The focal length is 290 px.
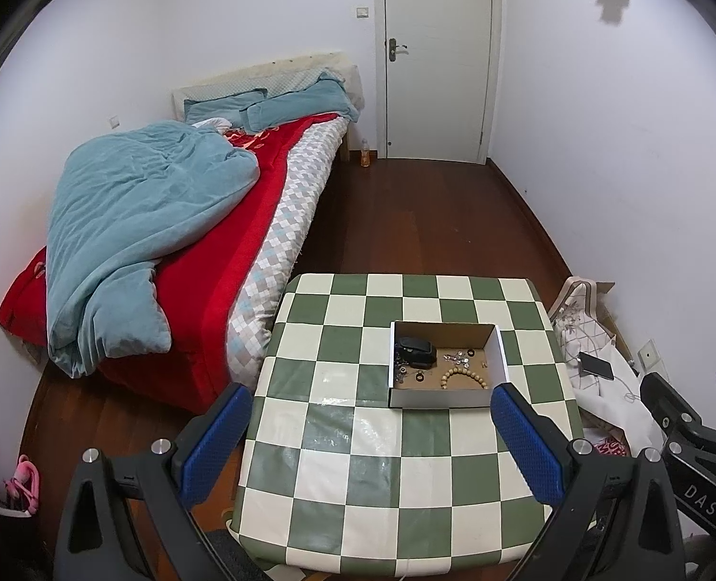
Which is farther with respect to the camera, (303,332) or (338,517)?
(303,332)

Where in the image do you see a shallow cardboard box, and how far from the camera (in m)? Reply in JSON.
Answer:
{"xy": [499, 358], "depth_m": 0.407}

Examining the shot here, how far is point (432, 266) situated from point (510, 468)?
40.98 inches

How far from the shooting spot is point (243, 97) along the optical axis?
1722 millimetres

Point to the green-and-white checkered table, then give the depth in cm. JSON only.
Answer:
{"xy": [367, 457], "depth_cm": 37.0}

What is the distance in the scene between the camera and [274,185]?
885 millimetres

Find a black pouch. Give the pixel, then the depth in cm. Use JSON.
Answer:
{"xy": [417, 350], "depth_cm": 44.4}

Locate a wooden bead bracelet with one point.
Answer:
(463,377)

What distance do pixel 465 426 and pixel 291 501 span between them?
283 millimetres

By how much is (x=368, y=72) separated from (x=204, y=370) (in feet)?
7.068

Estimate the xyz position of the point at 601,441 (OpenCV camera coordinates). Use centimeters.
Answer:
(69.8, 43.2, 53.3)

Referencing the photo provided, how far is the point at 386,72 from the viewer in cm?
169.8

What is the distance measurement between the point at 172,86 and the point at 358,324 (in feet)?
8.737

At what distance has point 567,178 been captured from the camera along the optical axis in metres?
1.069

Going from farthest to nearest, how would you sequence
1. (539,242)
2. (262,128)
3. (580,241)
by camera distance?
(262,128) > (539,242) > (580,241)

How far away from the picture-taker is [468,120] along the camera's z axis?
6.236 feet

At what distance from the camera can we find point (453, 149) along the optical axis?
83.15 inches

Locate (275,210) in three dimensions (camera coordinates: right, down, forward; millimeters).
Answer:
(-241, -234, 806)

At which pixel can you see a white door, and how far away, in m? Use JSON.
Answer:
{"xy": [436, 67], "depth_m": 1.622}

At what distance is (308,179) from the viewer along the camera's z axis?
39.22 inches

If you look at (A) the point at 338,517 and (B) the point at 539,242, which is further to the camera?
(B) the point at 539,242

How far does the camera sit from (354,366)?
480mm

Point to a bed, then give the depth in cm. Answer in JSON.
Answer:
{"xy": [186, 242], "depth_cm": 63.7}
